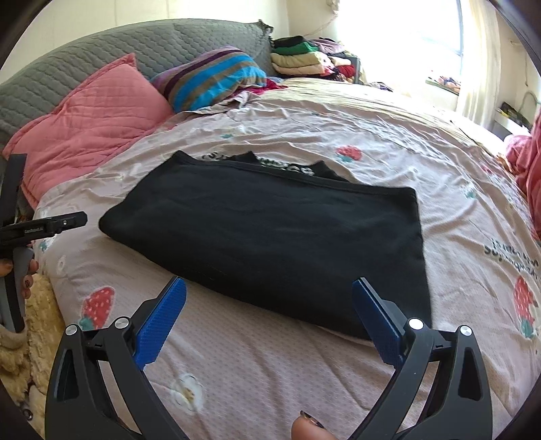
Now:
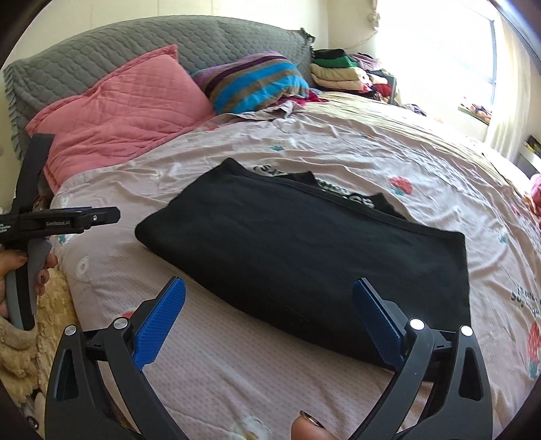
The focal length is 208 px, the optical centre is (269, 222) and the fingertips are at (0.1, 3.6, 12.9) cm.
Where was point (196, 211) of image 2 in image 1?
[146, 200]
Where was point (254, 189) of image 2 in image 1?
[197, 174]
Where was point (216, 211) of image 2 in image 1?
[162, 197]
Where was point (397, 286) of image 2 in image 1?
[331, 242]
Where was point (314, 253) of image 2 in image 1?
[244, 219]
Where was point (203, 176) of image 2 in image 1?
[155, 170]
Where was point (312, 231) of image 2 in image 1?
[245, 201]
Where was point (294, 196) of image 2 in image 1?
[232, 174]
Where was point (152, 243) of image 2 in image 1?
[113, 233]
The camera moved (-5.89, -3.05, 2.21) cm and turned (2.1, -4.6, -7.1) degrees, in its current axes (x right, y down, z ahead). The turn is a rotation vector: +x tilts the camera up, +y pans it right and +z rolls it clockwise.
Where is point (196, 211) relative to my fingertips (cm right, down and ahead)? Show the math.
Match in image 1: (146, 200)
Lens distortion: too large to triangulate
Depth ≈ 26.3 cm
Right of the camera ≈ -9.6 cm
Down from the camera ≈ -1.4 cm
From the fingertips = (right, down, depth) − fingertips = (-9.6, -1.4, 26.3) − (0.1, 3.6, 12.9) = (-9.7, -5.0, 13.4) cm
Would closing now pinch that exact spot? no
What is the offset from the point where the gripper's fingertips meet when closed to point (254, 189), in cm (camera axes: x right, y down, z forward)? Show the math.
Match in image 1: (197, 174)
Lens distortion: too large to triangulate
Depth ≈ 31.1 cm
Right of the camera = (x − centre x) × depth ÷ focal length = (254 − 269) × 31.1 ÷ 208 = -2.2 cm
Down from the camera = (y − centre y) × depth ÷ focal length = (189 − 222) × 31.1 ÷ 208 = -4.9 cm
From the fingertips = (right, down, depth) − fingertips = (-2.2, -4.9, 31.1) − (0.1, 3.6, 12.9) = (-2.3, -8.5, 18.2) cm
Would closing now pinch that exact spot? no
